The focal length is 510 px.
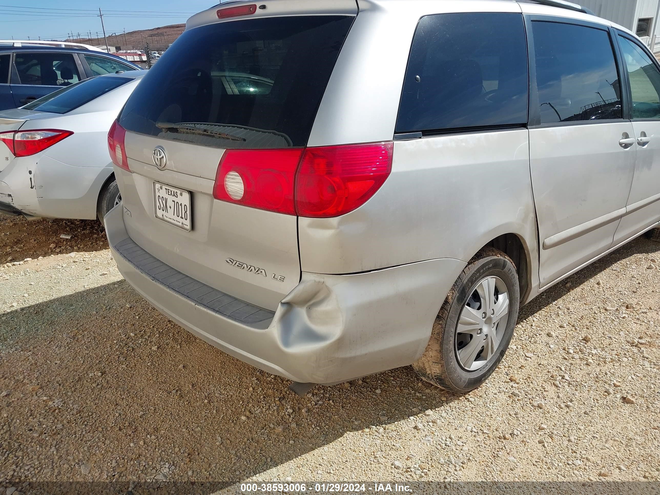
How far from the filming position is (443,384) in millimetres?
2344

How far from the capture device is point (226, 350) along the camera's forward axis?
6.70 ft

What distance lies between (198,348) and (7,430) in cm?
97

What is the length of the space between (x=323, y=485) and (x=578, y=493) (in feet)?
3.23

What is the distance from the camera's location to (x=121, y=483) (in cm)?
201

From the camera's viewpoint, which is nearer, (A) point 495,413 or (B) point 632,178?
(A) point 495,413

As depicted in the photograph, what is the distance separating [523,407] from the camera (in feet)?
7.98

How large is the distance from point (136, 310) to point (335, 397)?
5.16ft

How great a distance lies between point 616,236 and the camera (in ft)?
11.0

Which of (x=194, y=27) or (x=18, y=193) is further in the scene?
(x=18, y=193)

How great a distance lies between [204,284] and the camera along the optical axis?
2.14 metres

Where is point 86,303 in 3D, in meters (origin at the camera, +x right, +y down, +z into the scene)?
(-1.67, 0.38, 3.47)

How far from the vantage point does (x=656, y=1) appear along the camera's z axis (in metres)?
22.6

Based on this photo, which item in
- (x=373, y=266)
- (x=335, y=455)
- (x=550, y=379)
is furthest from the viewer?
(x=550, y=379)

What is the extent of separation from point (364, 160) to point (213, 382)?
1.51 m

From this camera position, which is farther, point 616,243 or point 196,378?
point 616,243

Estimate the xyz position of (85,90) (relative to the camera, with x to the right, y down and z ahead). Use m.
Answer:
(-2.32, -1.49, 4.80)

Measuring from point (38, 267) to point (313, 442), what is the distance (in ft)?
10.2

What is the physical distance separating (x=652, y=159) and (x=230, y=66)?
9.42 feet

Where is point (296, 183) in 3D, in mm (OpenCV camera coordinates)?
(-115, -216, 1719)

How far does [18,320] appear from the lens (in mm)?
3258

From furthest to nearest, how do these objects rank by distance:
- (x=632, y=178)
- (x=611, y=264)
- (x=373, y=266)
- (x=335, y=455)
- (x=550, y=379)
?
(x=611, y=264)
(x=632, y=178)
(x=550, y=379)
(x=335, y=455)
(x=373, y=266)

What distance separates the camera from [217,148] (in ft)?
6.26
